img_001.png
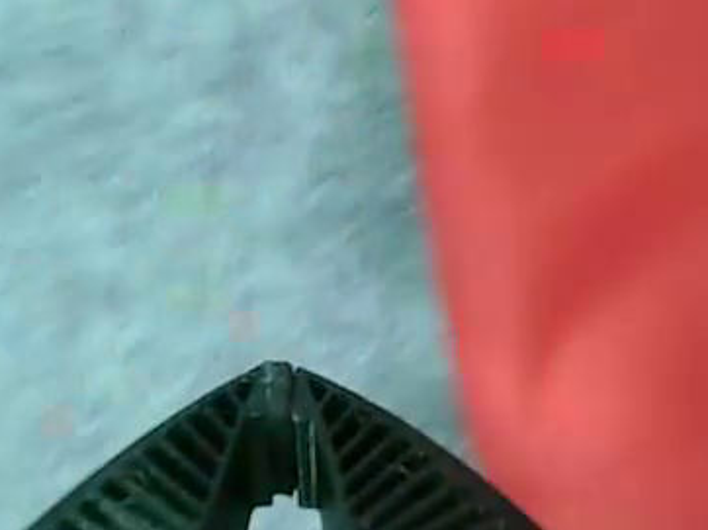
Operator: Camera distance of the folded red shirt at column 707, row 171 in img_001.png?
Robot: ~14.2 cm
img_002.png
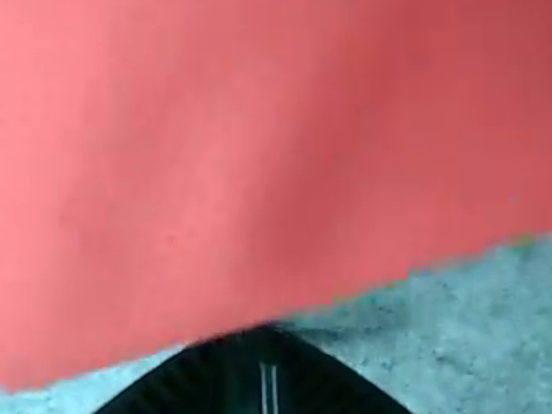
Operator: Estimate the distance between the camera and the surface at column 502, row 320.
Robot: ~12.1 cm
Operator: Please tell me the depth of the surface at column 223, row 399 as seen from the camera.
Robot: ~11.2 cm
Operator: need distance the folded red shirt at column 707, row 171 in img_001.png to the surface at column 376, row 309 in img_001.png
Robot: ~5.8 cm
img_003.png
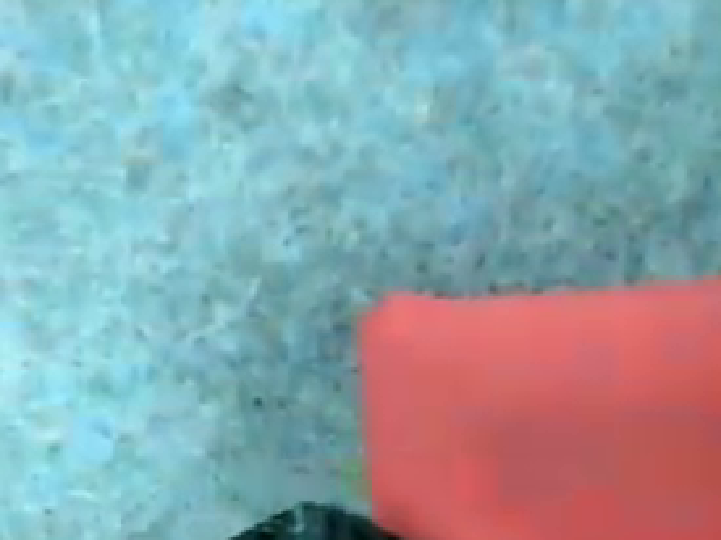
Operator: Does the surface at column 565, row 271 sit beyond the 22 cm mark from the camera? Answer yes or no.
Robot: no
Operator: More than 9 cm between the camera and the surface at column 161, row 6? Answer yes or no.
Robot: yes
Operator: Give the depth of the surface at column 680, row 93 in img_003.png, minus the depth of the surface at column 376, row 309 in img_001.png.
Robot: -4.5 cm
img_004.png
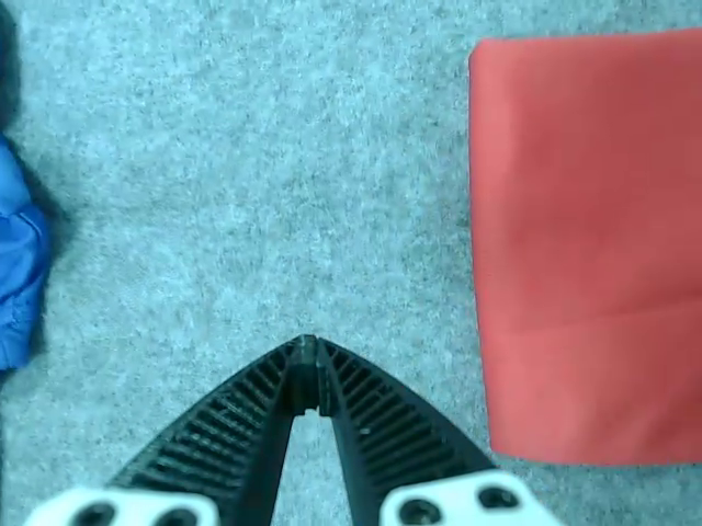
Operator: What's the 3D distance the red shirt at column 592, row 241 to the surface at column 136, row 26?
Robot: ~19.9 cm
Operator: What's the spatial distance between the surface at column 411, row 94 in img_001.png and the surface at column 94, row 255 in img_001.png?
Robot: ~6.1 cm
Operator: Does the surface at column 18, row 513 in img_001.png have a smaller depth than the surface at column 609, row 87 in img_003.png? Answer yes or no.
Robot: no
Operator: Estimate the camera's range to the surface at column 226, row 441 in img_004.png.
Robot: ~8.9 cm
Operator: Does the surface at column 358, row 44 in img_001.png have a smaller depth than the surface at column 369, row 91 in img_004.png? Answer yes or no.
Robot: yes
